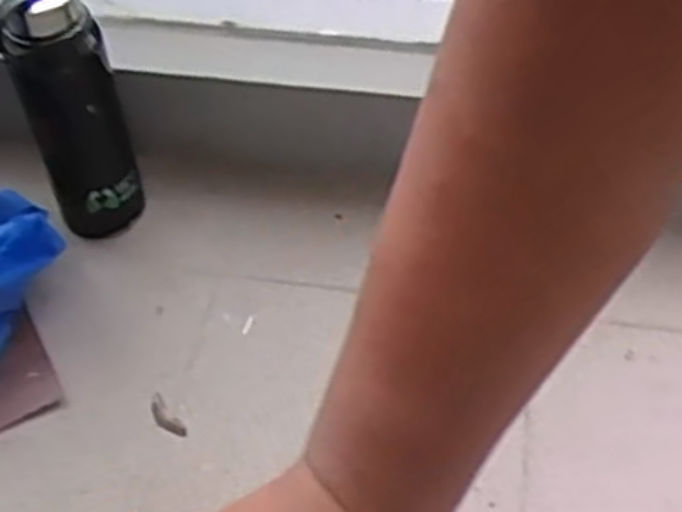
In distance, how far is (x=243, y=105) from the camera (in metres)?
0.991

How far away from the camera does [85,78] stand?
2.875ft

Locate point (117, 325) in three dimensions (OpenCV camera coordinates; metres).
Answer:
(-0.211, 0.066, 0.937)

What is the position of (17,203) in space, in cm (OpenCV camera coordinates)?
(-31.5, -5.1, 96.6)

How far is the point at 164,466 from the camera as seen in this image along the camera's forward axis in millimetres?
828

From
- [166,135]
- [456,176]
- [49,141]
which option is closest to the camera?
[456,176]

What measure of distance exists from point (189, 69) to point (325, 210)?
19.5 cm

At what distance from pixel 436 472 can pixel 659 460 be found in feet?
1.844

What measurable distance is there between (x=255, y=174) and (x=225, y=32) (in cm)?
14.9

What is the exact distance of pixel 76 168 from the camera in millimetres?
937

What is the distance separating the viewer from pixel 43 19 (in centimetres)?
83.2

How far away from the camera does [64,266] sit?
3.171 feet

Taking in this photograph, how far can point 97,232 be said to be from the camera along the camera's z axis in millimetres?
1003

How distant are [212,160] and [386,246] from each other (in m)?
0.734

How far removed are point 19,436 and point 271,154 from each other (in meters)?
0.367

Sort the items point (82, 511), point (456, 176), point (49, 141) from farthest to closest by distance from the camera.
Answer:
1. point (49, 141)
2. point (82, 511)
3. point (456, 176)

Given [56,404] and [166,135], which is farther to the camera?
[166,135]

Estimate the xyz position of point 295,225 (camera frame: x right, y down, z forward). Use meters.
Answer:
(-0.046, -0.031, 1.007)

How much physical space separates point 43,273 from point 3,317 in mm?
62

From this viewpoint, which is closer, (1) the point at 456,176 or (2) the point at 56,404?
(1) the point at 456,176

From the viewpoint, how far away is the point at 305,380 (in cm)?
87.8

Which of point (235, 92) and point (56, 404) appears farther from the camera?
point (235, 92)

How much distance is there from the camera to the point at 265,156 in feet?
3.330
